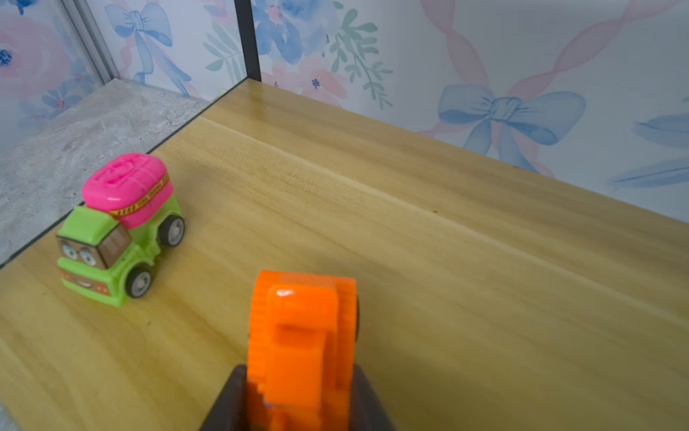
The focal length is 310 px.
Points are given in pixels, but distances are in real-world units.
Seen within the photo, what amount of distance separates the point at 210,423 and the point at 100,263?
66 mm

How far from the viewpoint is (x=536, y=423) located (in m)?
0.104

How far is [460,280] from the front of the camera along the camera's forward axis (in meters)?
0.131

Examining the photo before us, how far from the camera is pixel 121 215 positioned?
0.100 metres

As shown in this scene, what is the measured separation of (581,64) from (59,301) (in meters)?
0.451

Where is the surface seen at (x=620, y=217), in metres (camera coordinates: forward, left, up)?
(0.160, -0.121, 0.000)

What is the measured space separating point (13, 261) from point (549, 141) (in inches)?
19.18

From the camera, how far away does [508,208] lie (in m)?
0.157

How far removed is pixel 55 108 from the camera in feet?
1.609

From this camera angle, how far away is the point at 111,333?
0.102 meters

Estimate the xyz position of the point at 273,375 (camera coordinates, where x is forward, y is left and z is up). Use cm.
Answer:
(6.6, 1.6, -3.2)

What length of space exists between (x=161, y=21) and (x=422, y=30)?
401 mm

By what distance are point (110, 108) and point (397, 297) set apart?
1.905ft

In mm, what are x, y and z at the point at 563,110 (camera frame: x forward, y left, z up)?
(376, -234, 108)

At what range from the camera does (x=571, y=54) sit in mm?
339

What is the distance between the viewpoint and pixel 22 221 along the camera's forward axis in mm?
325

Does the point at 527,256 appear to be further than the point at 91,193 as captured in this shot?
Yes

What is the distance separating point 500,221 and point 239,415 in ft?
0.427

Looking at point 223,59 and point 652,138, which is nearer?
point 652,138

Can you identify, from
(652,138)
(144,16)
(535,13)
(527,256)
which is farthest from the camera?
(144,16)

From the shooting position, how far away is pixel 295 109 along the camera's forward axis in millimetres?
194

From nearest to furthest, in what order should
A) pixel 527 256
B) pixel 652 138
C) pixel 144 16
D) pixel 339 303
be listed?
pixel 339 303, pixel 527 256, pixel 652 138, pixel 144 16

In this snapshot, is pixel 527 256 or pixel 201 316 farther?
pixel 527 256
